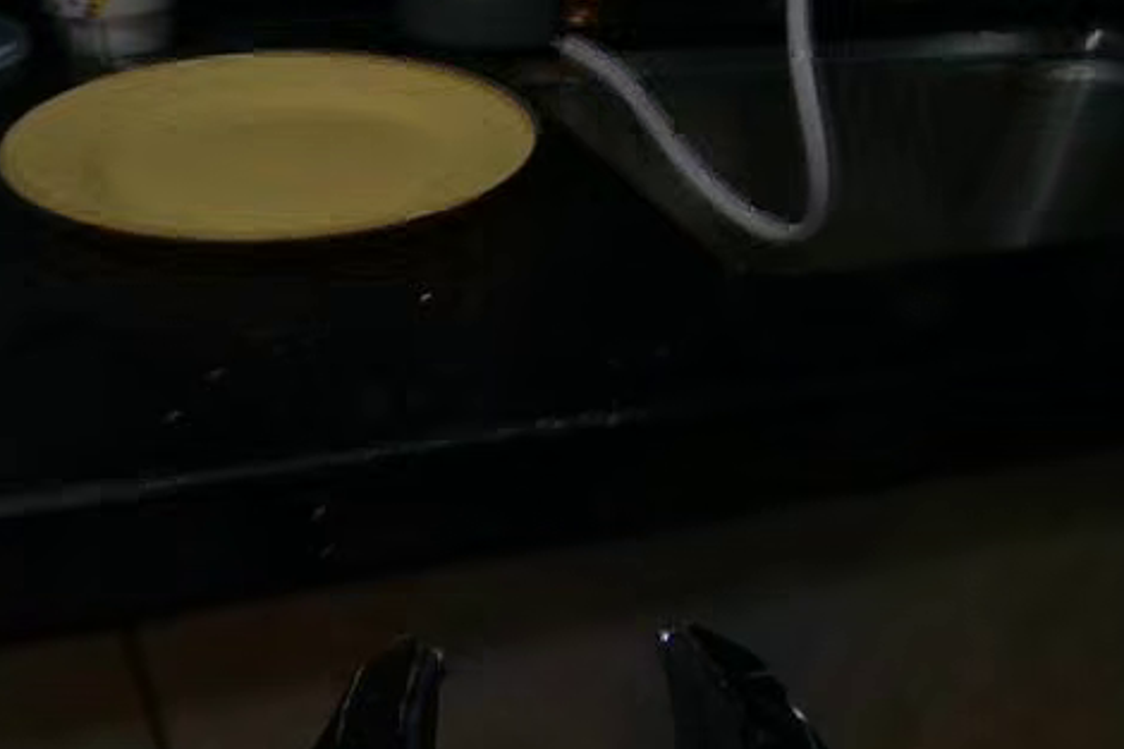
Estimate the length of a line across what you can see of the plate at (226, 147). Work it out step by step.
Physical size: about 21.1 cm
Edge pixels: (1, 147), (532, 147)
Size in the image = 532 - 1 = 531 px
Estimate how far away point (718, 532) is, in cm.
30.8
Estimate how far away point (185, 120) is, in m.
0.449
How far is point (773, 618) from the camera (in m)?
0.338
